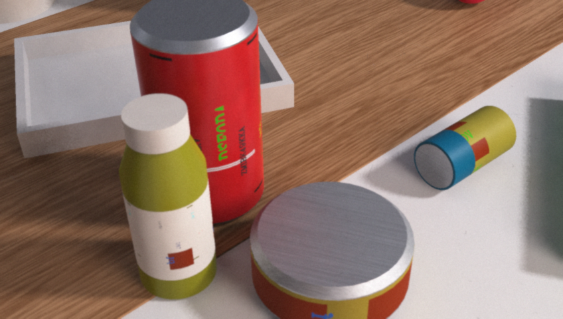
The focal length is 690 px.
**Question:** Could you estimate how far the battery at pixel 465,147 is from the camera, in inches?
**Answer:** 16.4

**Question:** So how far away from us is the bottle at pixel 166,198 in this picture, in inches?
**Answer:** 12.6

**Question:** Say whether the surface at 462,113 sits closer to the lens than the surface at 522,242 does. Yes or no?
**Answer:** No.

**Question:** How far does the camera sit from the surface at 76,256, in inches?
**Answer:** 15.3

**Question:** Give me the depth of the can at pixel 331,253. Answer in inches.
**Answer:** 13.4

